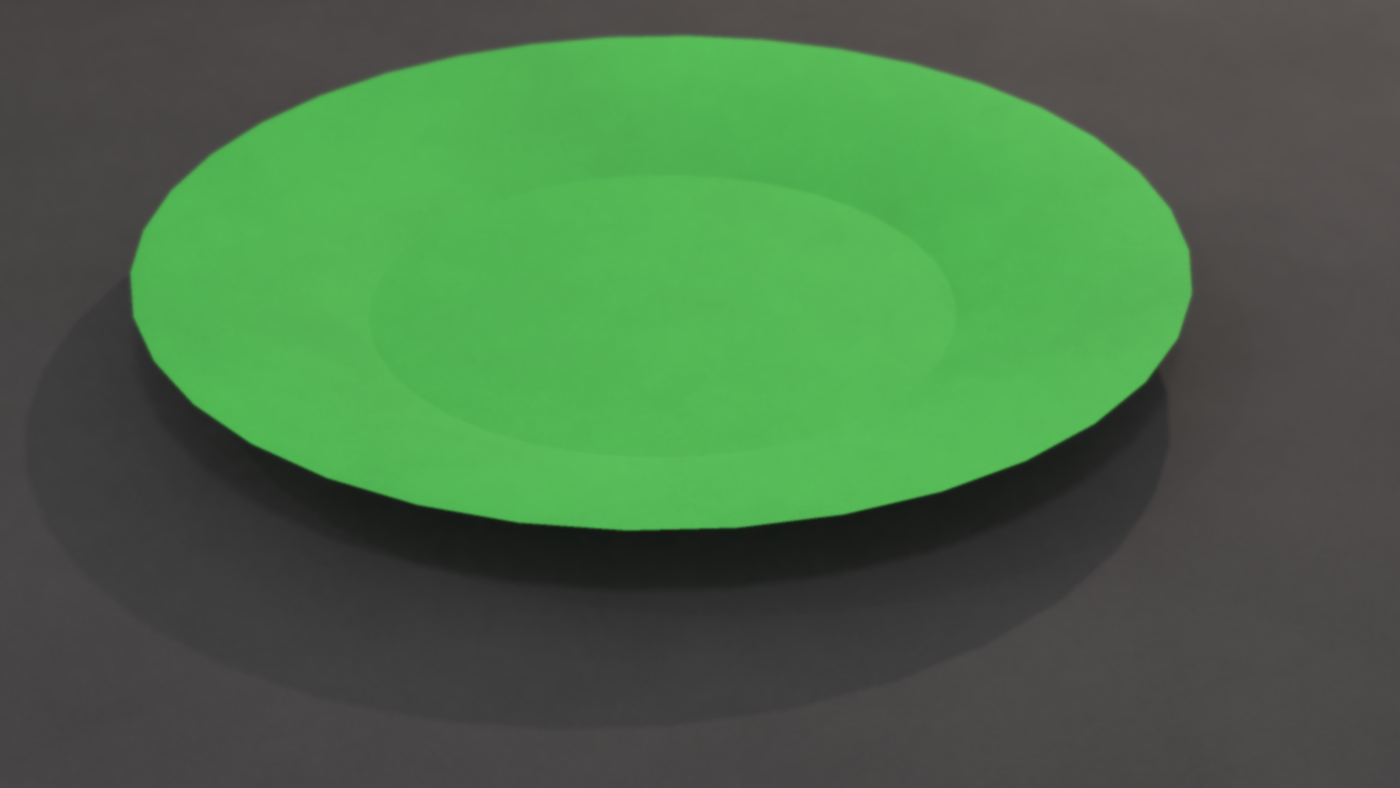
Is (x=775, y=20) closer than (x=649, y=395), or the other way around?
(x=649, y=395)

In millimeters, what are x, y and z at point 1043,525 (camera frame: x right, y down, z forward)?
(54, 21, 407)

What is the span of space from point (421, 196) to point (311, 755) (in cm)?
16.0

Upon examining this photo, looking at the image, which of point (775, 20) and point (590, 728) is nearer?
point (590, 728)

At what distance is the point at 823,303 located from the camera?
0.461 metres

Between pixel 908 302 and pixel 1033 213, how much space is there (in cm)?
3.2

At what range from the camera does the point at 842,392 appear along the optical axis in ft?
1.425

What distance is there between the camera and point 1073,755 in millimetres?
357

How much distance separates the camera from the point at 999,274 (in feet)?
1.519

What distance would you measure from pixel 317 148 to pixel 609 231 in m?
0.059

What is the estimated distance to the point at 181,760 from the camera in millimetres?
357

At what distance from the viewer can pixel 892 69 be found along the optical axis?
520mm

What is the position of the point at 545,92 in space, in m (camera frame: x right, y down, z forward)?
(-0.031, -0.060, 0.519)

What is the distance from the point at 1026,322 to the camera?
17.46 inches

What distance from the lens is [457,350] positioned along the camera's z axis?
0.447m

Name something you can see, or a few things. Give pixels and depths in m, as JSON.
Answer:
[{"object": "plate", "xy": [661, 283], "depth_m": 0.468}]

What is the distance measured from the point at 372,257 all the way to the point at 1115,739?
7.04 inches

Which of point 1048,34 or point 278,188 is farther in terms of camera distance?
point 1048,34
